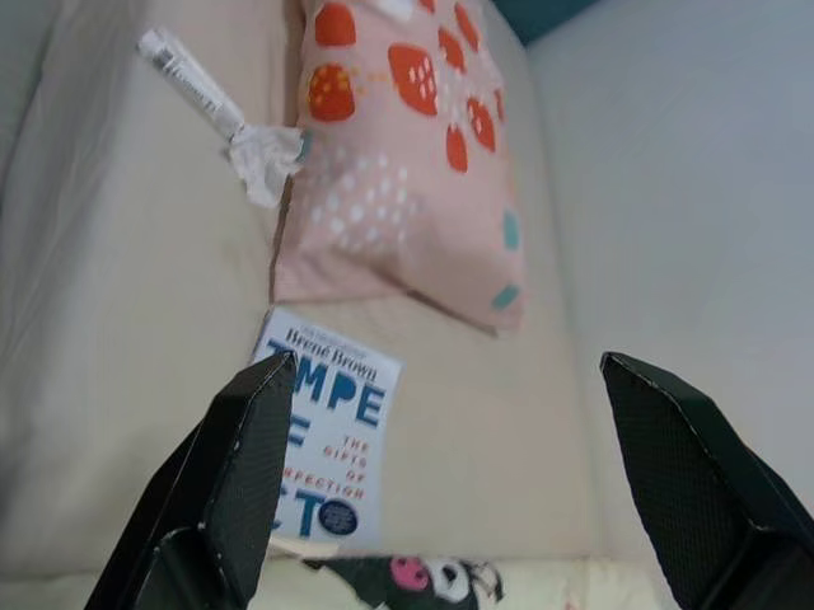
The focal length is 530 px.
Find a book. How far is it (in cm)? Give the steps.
Pixel: (324, 439)
Edges: (303, 553), (330, 331)
Size in pixels = sqrt((330 - 303)^2 + (553 - 331)^2) = 224 px
True size ≈ 20.8 cm
Depth = focal length * true size / size in pixels = 530 * 20.8 / 224 = 49.2 cm
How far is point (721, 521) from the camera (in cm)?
7.4
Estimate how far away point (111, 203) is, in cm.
42.9
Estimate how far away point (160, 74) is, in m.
0.498
